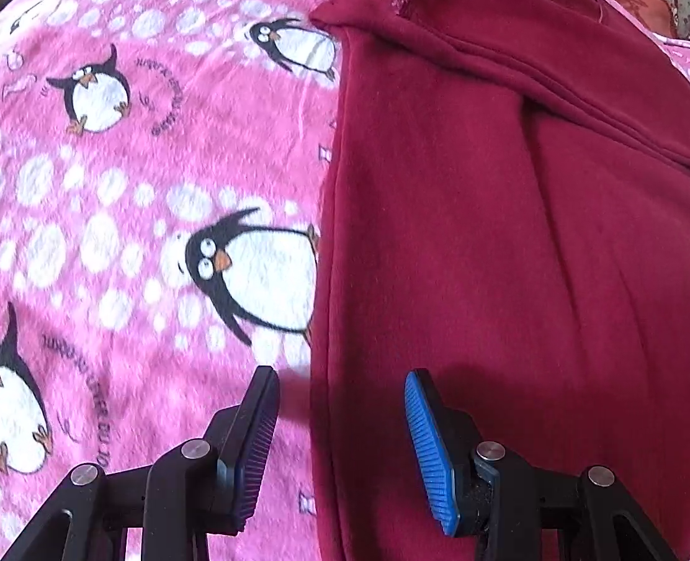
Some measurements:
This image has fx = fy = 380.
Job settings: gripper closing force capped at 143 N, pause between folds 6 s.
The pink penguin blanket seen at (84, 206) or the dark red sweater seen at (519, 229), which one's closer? The pink penguin blanket
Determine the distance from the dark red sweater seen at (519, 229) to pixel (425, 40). ~11.8 centimetres
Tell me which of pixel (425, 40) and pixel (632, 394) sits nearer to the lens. Pixel (632, 394)
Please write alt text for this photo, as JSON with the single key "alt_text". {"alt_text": "Black gripper fingers in front of dark red fabric spread over a pink cloth with cartoon penguins"}
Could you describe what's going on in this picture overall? A dark red piece of fabric, which looks like a garment, is laid out on a pink cloth printed with cartoon penguins and white spots. Black gripper fingers reach in from the bottom edge, and one of them has a blue face.
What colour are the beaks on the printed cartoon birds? Orange
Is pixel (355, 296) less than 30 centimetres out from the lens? Yes
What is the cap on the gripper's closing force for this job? 143 N
